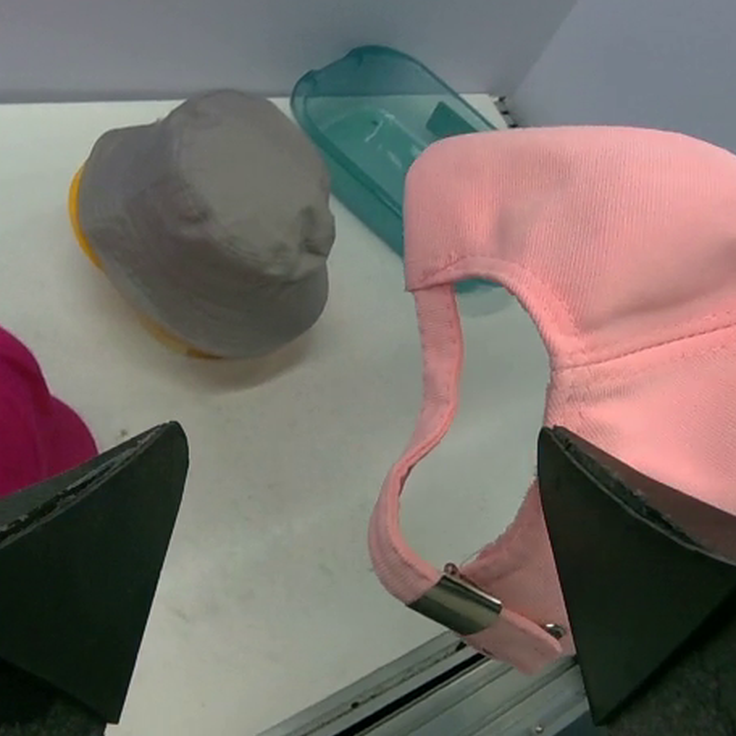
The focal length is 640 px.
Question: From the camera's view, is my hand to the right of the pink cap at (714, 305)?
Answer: no

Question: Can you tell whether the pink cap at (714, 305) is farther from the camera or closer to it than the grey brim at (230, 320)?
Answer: closer

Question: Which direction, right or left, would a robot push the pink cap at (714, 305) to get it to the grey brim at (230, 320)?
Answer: left

